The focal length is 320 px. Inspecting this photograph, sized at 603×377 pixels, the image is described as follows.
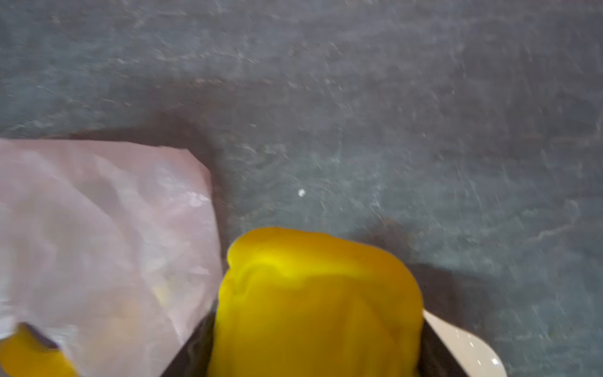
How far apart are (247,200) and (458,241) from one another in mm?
221

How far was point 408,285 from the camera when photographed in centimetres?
9.2

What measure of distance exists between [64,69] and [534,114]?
59.3cm

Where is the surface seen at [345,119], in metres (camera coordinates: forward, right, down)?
(0.364, 0.051, -0.077)

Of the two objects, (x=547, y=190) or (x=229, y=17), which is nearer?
(x=547, y=190)

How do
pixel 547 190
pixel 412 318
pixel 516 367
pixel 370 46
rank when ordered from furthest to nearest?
pixel 370 46, pixel 547 190, pixel 516 367, pixel 412 318

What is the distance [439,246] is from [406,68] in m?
0.196

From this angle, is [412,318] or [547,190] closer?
[412,318]

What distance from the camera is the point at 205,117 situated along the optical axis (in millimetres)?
384

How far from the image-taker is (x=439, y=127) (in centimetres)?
34.9

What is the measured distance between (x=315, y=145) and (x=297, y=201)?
0.063 m

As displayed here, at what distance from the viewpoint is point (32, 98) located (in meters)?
0.421

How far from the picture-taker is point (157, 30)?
0.426 meters

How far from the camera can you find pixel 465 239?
0.320 m

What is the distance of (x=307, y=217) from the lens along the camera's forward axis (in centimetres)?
34.2

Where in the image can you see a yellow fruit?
(320, 269)

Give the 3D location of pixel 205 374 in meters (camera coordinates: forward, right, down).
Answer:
(0.086, -0.024, 0.043)

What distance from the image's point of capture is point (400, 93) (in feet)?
1.194
